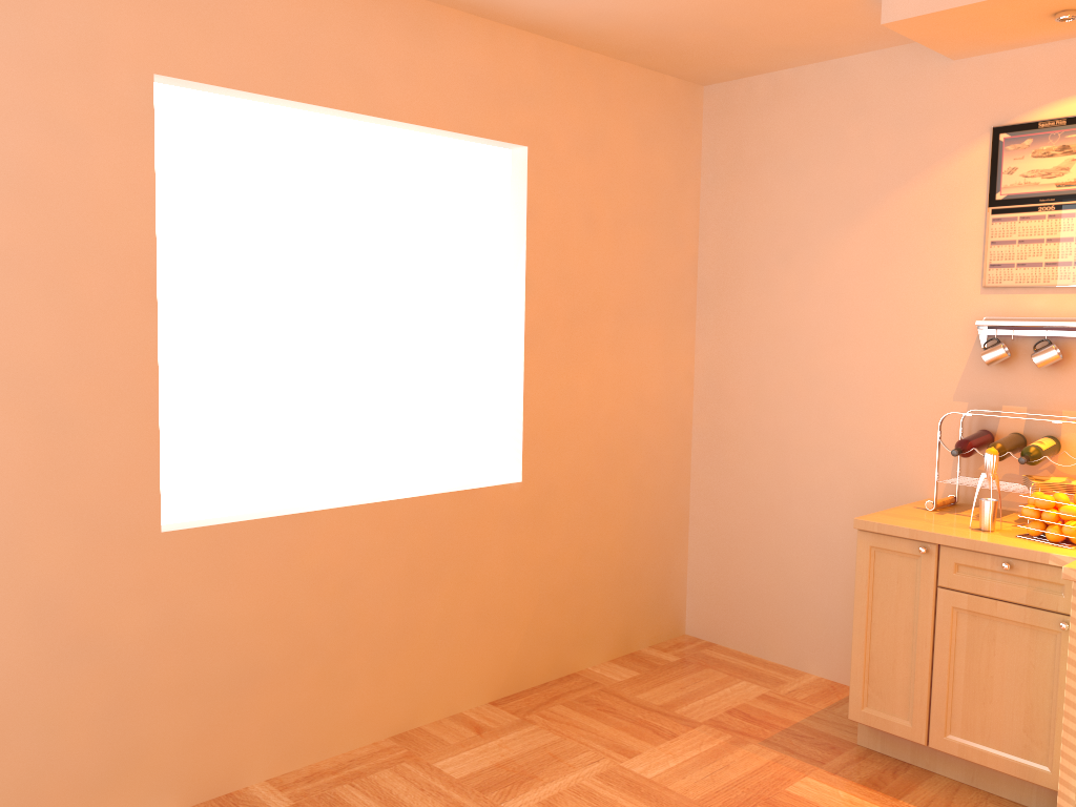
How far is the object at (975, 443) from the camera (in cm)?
348.2
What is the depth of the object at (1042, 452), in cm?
331.5
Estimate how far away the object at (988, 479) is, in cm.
318.1
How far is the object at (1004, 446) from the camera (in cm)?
339.8
